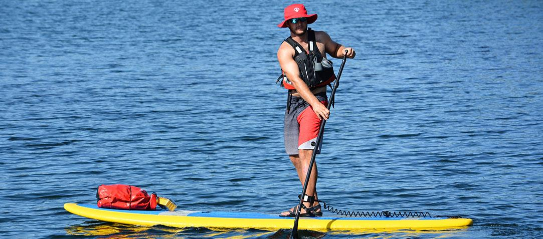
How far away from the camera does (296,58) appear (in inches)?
624

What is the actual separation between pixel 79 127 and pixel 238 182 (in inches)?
353

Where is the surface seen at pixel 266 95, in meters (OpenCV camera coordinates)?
(-0.12, -0.57, 38.69)

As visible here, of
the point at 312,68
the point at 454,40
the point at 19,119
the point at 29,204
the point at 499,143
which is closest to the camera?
the point at 312,68

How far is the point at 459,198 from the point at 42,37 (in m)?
43.8

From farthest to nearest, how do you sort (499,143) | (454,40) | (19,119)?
1. (454,40)
2. (19,119)
3. (499,143)

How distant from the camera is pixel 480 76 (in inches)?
1718

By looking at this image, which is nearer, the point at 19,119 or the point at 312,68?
the point at 312,68

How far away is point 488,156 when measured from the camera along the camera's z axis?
25797 mm

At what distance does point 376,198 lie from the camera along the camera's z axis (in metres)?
20.8

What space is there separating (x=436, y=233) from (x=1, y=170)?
983cm

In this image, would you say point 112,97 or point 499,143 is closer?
point 499,143

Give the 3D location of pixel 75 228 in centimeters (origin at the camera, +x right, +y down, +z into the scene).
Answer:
(-221, 123, 1802)

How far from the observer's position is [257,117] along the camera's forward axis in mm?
33281

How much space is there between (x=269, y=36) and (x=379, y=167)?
134 ft

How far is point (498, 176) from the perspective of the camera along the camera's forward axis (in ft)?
76.0

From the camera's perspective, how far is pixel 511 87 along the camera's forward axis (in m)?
39.4

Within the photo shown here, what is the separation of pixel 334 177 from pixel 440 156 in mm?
3053

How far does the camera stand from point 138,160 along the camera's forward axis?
25625 mm

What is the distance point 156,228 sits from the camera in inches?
680

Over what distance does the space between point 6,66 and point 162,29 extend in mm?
22481

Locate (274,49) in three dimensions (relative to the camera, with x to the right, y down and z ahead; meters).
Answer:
(0.11, -2.51, 56.97)

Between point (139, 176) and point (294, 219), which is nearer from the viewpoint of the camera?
point (294, 219)
